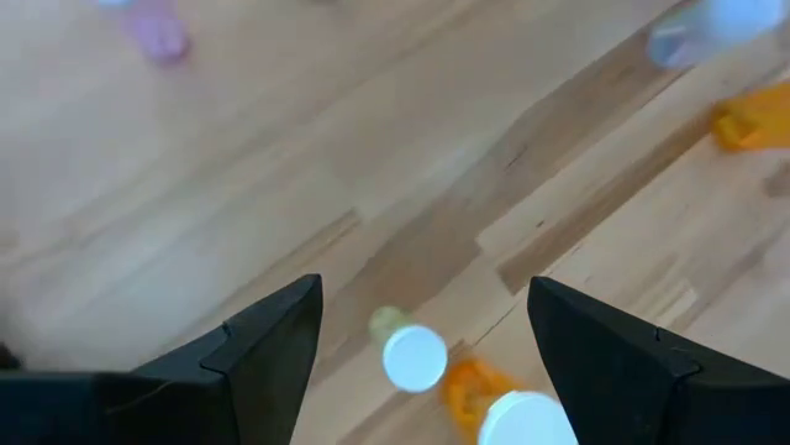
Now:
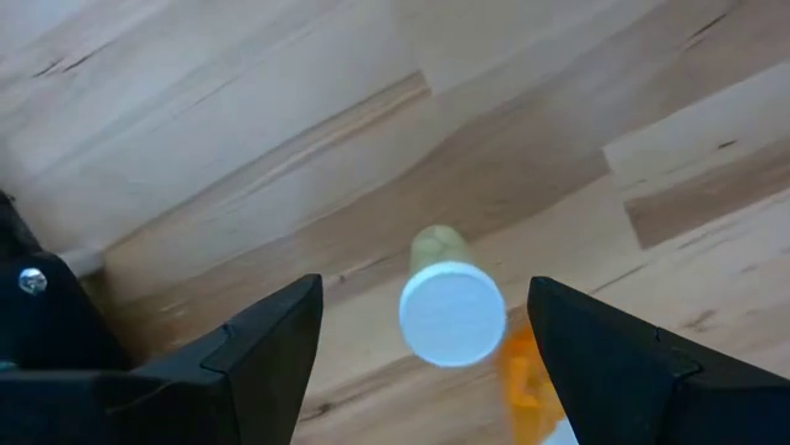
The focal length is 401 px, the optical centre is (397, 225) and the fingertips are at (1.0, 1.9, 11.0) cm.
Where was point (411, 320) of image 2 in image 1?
[393, 366]
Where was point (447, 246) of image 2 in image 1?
[394, 319]
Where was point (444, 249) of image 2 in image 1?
[392, 321]
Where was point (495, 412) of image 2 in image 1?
[448, 432]
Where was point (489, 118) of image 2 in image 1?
[403, 231]
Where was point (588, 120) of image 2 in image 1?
[462, 222]
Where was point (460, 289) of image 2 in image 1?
[417, 341]
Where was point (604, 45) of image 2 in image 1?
[465, 173]
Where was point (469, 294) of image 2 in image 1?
[422, 343]
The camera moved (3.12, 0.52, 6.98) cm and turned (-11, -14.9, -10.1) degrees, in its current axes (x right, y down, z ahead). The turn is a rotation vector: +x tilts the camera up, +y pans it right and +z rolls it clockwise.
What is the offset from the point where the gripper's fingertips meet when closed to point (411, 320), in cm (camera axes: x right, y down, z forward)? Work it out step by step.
Match in image 1: (393, 366)
Lens distortion: small
With the camera's turn undone = (393, 366) rotated by (11, 14.9, 10.1) degrees = (479, 293)
Disparity in x = 479 - 411 = 68 px
Pixels from centre = 479 - 397 = 82 px
Depth = (focal length * move right - pixels from centre * move ahead) / disparity = (401 * 3.12 - 82 * 6.98) / 68 = (1251.12 - 572.36) / 68 = 678.76 / 68 = 10.0 cm
Right of the camera = (x - centre x) * depth / focal length = (411 - 397) * 10.0 / 401 = 0.3 cm
Down from the camera = (y - centre y) * depth / focal length = (320 - 225) * 10.0 / 401 = 2.4 cm
From the fingertips = (right, down, depth) - fingertips = (0.3, 2.4, 10.0) - (1.0, 1.9, 11.0) = (-0.7, 0.5, -1.0) cm
Between the fingers? yes
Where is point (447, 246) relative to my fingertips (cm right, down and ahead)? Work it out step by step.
Match in image 1: (394, 319)
Lens distortion: small
With the camera's turn undone = (394, 319) rotated by (11, 14.9, 10.1) degrees = (489, 249)
Disparity in x = 489 - 447 = 42 px
Pixels from centre = 489 - 397 = 92 px
Depth = (focal length * move right - pixels from centre * move ahead) / disparity = (401 * 3.12 - 92 * 6.98) / 42 = (1251.12 - 642.16) / 42 = 608.96 / 42 = 14.5 cm
Right of the camera = (x - centre x) * depth / focal length = (447 - 397) * 14.5 / 401 = 1.8 cm
Down from the camera = (y - centre y) * depth / focal length = (246 - 225) * 14.5 / 401 = 0.8 cm
From the fingertips = (right, down, depth) - fingertips = (1.8, 0.8, 14.5) - (1.0, 1.9, 11.0) = (0.8, -1.1, 3.5) cm
Between the fingers? no
